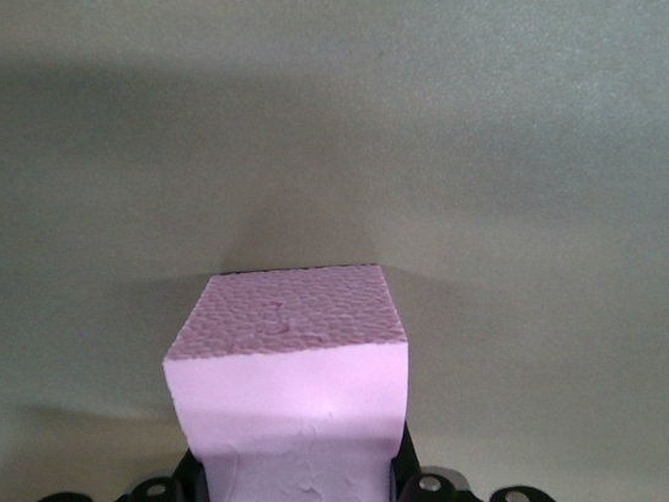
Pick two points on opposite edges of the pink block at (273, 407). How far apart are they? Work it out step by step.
Actual size ~ 5.8 cm
Edge pixels: (178, 416), (406, 395)
Size in pixels = sqrt((406 - 178)**2 + (416 - 395)**2) = 229 px
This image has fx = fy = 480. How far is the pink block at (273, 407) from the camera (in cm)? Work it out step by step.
Depth = focal length * actual size / size in pixels = 480 * 5.8 / 229 = 12.2 cm
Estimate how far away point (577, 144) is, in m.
0.154
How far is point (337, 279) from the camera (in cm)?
15.8
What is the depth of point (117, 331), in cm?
17.9
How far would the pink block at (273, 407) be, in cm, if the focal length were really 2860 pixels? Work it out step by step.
Depth = focal length * actual size / size in pixels = 2860 * 5.8 / 229 = 72.4 cm
